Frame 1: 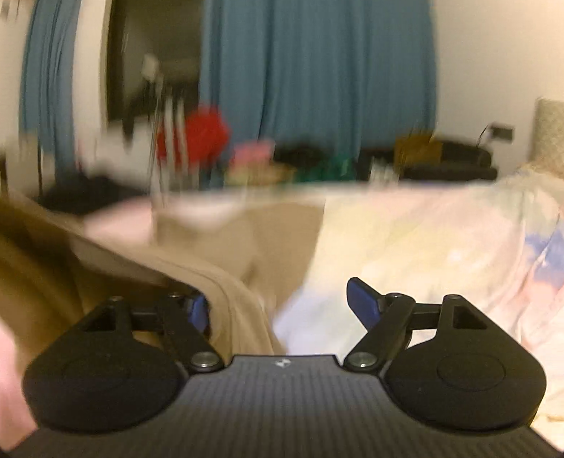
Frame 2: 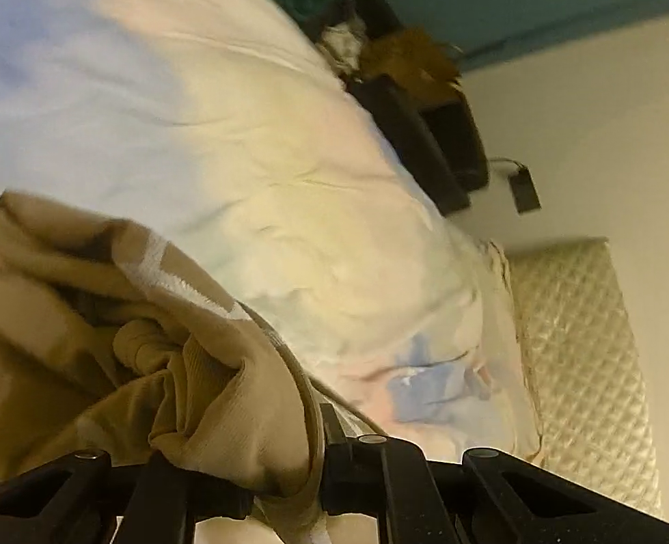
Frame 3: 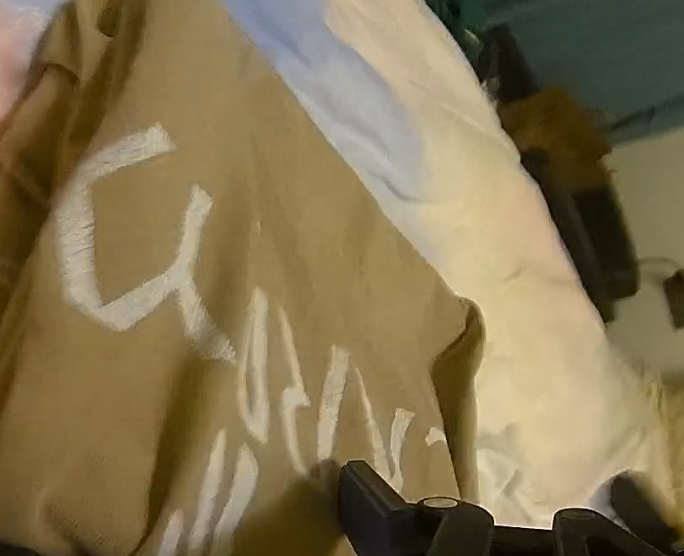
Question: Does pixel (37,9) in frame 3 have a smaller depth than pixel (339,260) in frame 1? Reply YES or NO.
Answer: YES

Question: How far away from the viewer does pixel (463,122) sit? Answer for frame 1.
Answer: 137.1 cm

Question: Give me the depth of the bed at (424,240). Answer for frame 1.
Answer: 40.1 cm

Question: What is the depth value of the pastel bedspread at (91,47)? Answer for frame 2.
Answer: 32.9 cm

